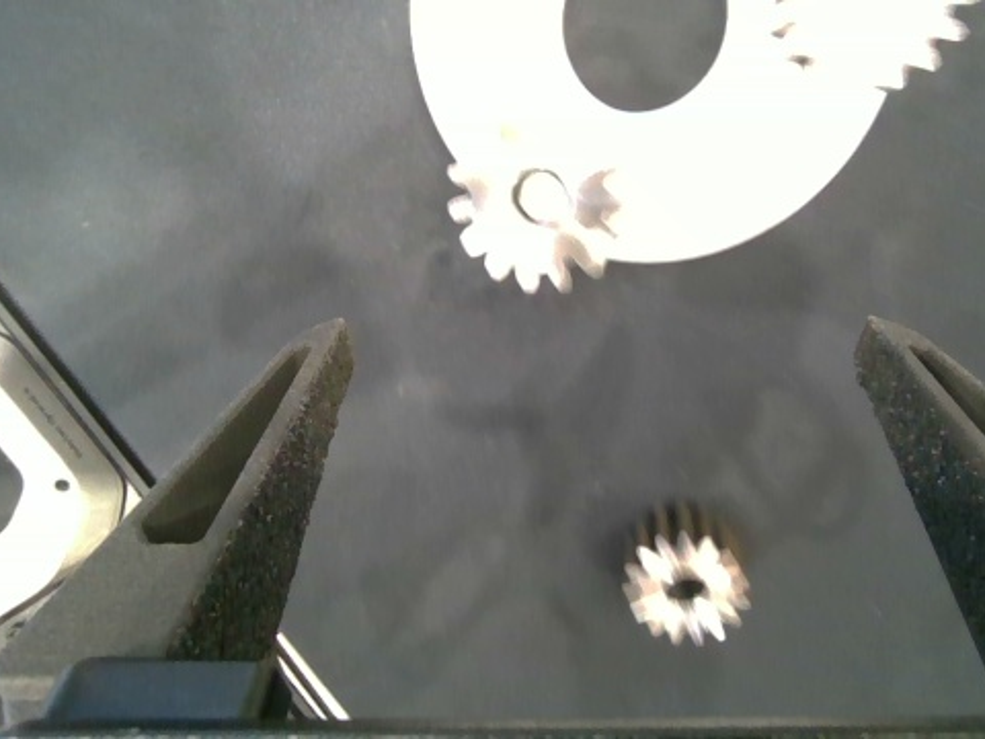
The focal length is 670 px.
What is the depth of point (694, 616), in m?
0.235
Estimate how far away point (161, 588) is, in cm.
7.0
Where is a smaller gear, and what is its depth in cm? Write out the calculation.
Pixel: (530, 212)
Opposite edges: (466, 227), (608, 227)
Apparent size = 608 - 466 = 142 px
True size ≈ 4.6 cm
Distance from the camera = focal length * true size / apparent size = 670 * 4.6 / 142 = 21.7 cm
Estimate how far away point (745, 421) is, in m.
0.234
